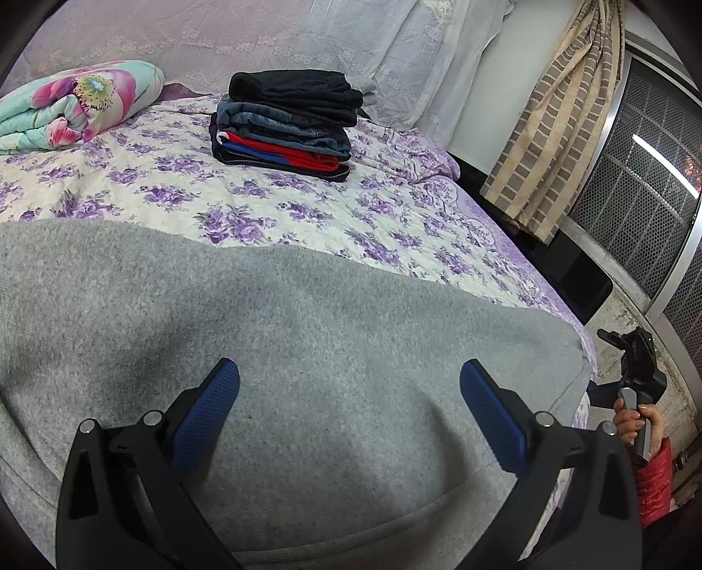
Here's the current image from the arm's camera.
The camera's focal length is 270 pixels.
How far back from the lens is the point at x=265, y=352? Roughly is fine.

12 centimeters

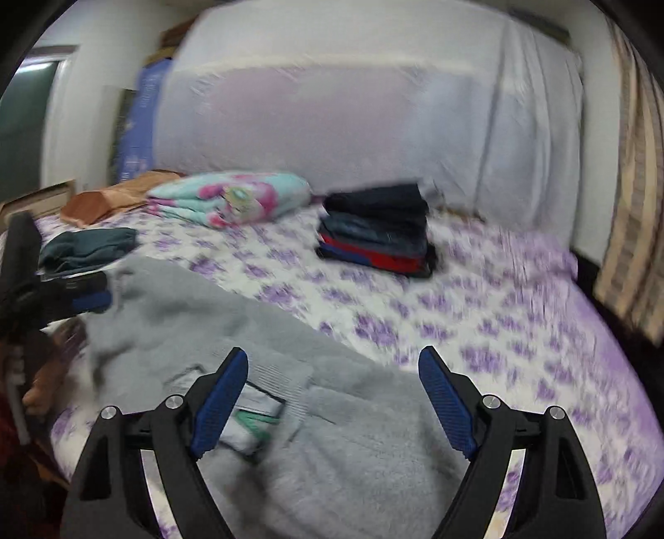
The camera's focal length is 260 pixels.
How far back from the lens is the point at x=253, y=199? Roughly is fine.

63 centimeters

